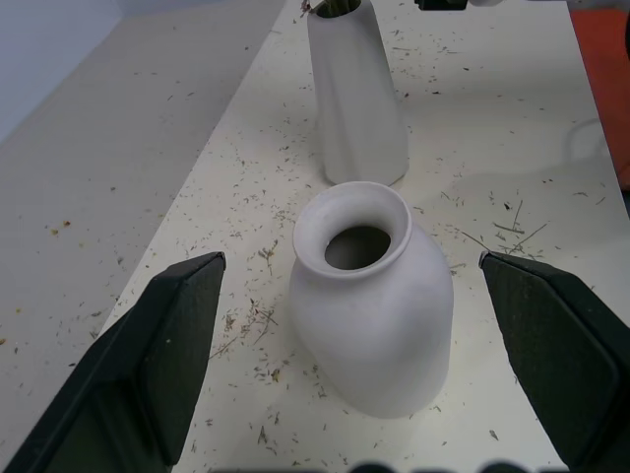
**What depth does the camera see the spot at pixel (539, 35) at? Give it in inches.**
Roughly 16.4 inches.

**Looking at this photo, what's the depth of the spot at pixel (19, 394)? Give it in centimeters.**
Roughly 29.5 centimeters.

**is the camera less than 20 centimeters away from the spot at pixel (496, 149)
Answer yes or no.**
No.

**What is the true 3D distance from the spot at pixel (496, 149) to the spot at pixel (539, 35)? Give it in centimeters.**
Roughly 19.2 centimeters.

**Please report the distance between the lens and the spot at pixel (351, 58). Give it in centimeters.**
Roughly 24.9 centimeters.

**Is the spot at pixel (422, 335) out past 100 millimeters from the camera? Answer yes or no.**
Yes.

